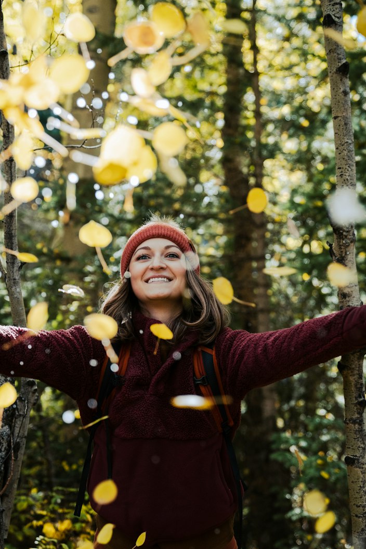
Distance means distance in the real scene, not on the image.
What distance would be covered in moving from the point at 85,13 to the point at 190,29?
580 centimetres

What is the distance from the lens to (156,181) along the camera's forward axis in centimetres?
595

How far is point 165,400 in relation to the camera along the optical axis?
5.88ft

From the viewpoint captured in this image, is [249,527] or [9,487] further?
[249,527]

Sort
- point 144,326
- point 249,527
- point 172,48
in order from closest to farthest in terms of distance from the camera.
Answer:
point 172,48, point 144,326, point 249,527

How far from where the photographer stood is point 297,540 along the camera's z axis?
5.45 metres

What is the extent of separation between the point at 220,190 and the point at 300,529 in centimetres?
419

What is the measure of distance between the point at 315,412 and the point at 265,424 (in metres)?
1.10

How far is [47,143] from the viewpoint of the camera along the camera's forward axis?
120 centimetres

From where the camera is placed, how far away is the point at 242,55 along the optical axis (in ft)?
21.2

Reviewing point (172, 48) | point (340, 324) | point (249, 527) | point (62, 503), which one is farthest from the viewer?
point (249, 527)

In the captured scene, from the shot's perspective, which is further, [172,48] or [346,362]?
[346,362]

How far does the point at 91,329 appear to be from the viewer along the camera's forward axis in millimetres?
1458

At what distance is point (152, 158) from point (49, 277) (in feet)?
14.3

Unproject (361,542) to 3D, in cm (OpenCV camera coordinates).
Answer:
(62, 92, 179)

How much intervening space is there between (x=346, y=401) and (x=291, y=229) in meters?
0.64

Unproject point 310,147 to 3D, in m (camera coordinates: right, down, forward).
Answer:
(1.47, -1.46, 6.32)

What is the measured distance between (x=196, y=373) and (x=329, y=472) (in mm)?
3266

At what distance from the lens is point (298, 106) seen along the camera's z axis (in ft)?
19.9

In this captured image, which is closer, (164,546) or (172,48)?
(172,48)

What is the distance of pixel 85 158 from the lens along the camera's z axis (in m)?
1.19

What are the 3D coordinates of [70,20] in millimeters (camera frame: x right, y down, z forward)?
(-254, -568, 1218)

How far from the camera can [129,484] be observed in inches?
66.3
